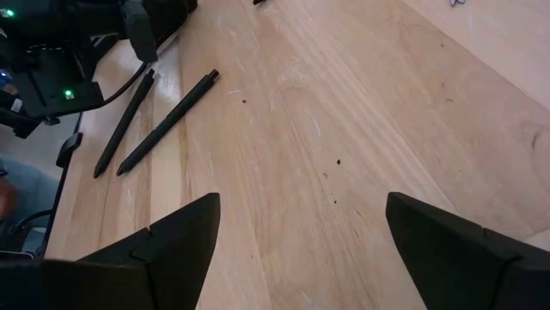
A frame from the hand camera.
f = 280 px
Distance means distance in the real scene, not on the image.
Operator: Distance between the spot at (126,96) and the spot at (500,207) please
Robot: 0.402 m.
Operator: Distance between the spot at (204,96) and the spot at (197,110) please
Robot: 0.015 m.
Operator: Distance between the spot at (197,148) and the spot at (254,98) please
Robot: 0.063 m.
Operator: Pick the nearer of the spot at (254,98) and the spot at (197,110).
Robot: The spot at (254,98).
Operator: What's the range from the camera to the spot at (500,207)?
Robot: 0.102 m.
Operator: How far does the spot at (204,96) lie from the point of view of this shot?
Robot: 0.256 m.
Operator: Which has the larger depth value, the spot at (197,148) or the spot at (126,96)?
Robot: The spot at (126,96).
